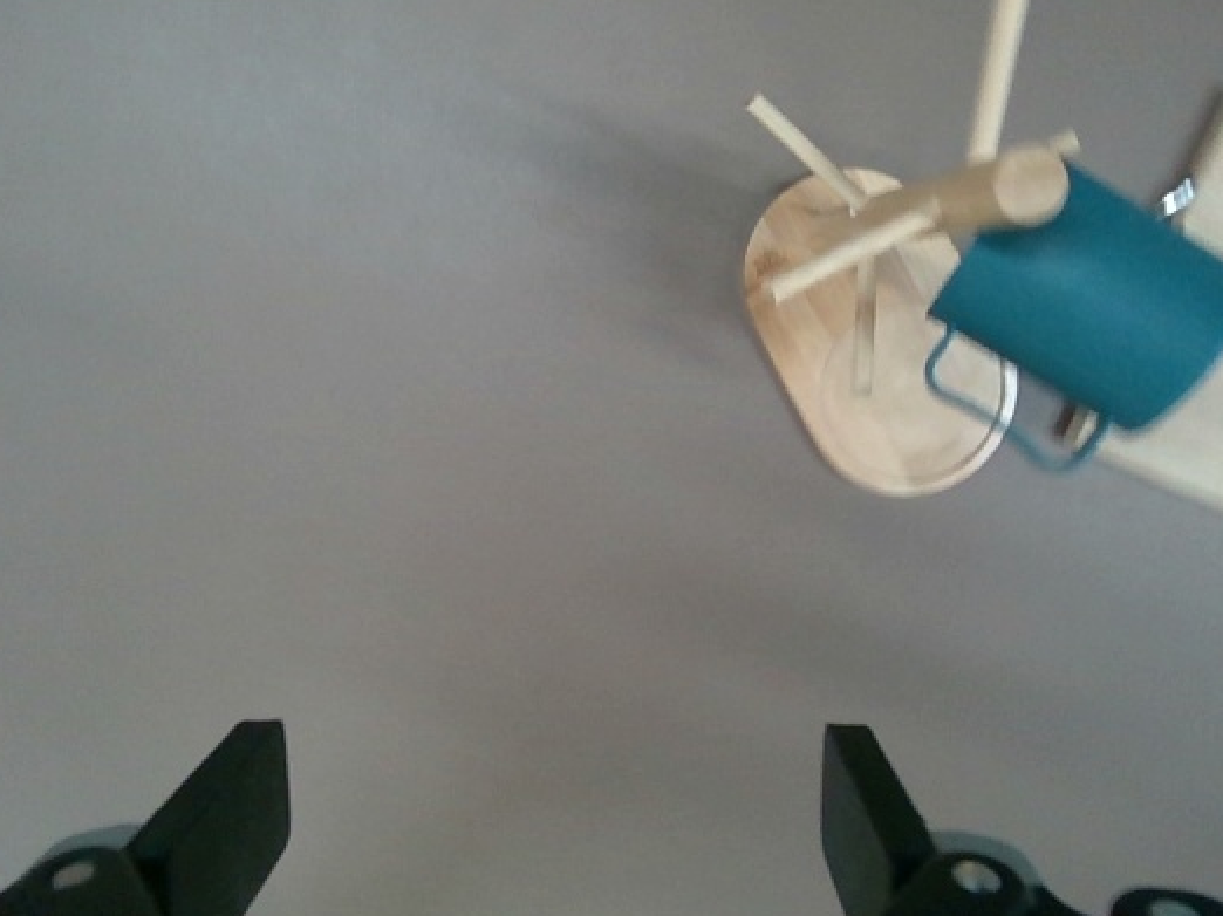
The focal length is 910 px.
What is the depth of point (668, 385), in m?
0.59
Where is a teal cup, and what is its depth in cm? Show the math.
Location: (1102, 301)
Edges: (968, 249), (1182, 396)
Span in the image = sqrt((1182 - 968)^2 + (396 - 249)^2) = 260 px
True span ≈ 9.4 cm
Distance from the camera = focal length * true span / span in the image = 910 * 9.4 / 260 = 32.9 cm
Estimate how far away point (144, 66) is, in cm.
55.4
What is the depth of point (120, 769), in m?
0.62
